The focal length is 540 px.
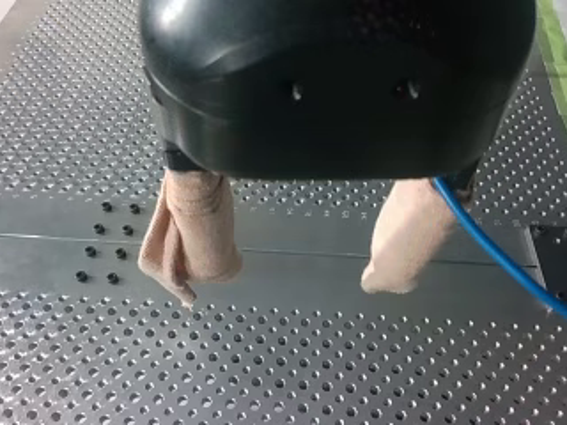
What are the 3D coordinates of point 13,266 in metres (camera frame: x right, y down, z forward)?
(-0.271, 0.054, 0.536)

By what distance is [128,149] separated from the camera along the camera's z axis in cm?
64.9

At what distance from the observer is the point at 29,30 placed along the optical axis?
813mm

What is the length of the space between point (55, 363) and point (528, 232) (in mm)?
483

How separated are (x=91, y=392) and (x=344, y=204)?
0.32 metres

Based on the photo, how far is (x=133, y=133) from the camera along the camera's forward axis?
0.67m

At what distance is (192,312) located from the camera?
50.5cm

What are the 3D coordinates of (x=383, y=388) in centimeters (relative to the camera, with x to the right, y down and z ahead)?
(8.6, 15.2, 46.0)

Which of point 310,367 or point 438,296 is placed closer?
point 310,367

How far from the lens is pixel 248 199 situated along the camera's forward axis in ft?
1.97

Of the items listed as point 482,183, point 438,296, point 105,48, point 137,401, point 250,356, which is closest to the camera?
point 137,401

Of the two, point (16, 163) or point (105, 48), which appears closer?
point (16, 163)

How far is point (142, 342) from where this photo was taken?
48.4 centimetres

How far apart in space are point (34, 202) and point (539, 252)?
0.54 meters

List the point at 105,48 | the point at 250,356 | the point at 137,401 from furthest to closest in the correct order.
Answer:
the point at 105,48 → the point at 250,356 → the point at 137,401

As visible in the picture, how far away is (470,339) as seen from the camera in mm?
493

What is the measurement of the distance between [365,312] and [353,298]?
0.062ft

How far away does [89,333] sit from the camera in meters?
0.49

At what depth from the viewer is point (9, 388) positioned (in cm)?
45.4

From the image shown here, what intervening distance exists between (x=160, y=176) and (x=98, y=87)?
0.641ft

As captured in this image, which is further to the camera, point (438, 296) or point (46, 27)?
point (46, 27)

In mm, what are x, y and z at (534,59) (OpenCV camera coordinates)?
(356, -218, 781)

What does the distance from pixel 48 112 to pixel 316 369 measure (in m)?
0.48
